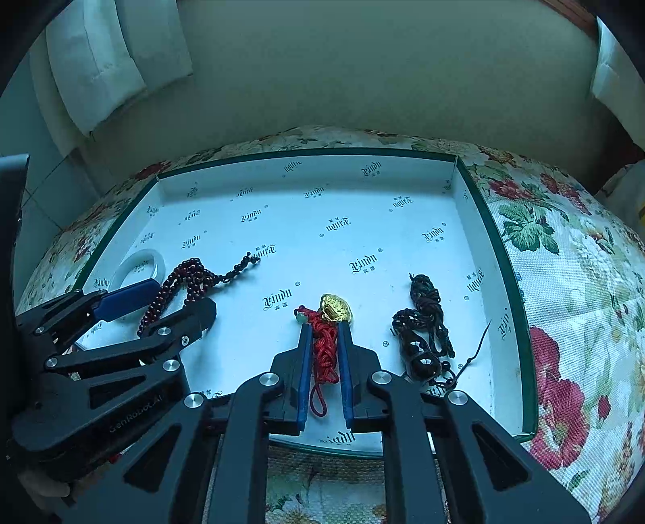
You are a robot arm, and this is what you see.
The distance from the camera to the spot at x=135, y=188 exceeds that to the dark bead located at x=423, y=327 by twenty-four centimetres.
The gold pendant located at x=337, y=308 and the dark bead located at x=423, y=327 sit about five centimetres from each other.
Of the box located at x=520, y=315 and the gold pendant located at x=337, y=308, nearest the camera position is the box.
The spot at x=194, y=377 and the box located at x=520, y=315 are eighteen centimetres apart.
In camera coordinates, the spot at x=161, y=398 has a depth of seven centimetres.
Of the spot at x=452, y=260 and the spot at x=260, y=178, the one nearer the lens is the spot at x=452, y=260.
The distance separating the spot at x=135, y=188 and the spot at x=266, y=99 is roughly thirty-one centimetres.
